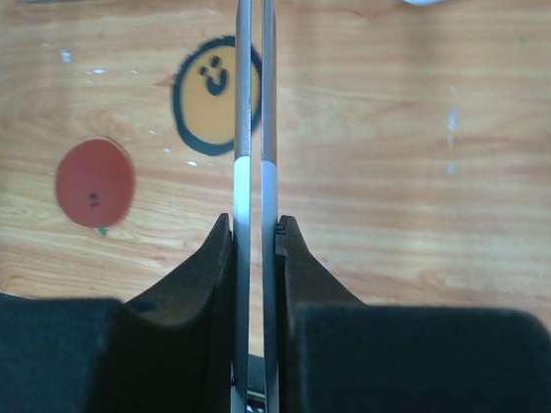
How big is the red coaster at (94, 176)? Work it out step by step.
Actual size ≈ 7.7 cm
Opposite edges: (95, 138), (95, 227)
Apparent size = 227 − 138 = 89 px
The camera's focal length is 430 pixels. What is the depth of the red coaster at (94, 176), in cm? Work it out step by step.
Depth = focal length × actual size ÷ apparent size = 430 × 7.7 ÷ 89 = 37.2 cm
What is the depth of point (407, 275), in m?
0.28
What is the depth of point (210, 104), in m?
0.33
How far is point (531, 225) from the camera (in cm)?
25.5
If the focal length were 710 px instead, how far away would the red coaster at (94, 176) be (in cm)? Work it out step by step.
Depth = focal length × actual size ÷ apparent size = 710 × 7.7 ÷ 89 = 61.4 cm
